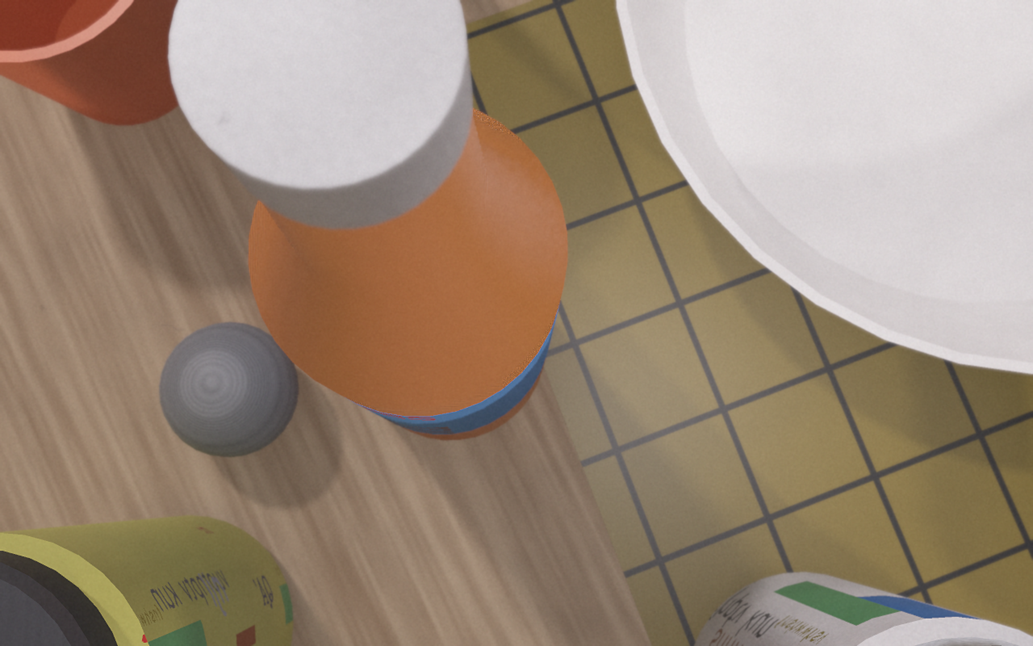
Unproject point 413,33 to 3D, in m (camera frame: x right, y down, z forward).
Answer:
(-0.010, -0.029, 0.107)

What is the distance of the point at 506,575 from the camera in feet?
1.07

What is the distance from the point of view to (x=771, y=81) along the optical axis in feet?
1.13

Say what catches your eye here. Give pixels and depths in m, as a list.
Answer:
- ball (228,389): 0.294 m

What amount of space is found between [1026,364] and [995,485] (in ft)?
0.18

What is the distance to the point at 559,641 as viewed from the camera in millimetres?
322

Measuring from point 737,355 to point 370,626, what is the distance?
14.1 centimetres

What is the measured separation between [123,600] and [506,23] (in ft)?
0.74

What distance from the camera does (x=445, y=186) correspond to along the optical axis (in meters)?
0.13

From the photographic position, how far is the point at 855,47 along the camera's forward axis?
347mm

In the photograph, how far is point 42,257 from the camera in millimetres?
340

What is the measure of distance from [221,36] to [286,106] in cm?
1.0

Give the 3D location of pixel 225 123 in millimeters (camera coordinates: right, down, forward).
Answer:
(-29, -20, 106)

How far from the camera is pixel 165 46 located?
0.31 metres

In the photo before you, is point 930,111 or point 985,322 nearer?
point 985,322

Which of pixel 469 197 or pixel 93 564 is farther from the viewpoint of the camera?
pixel 93 564

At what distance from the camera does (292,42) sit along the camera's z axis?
10.7 cm
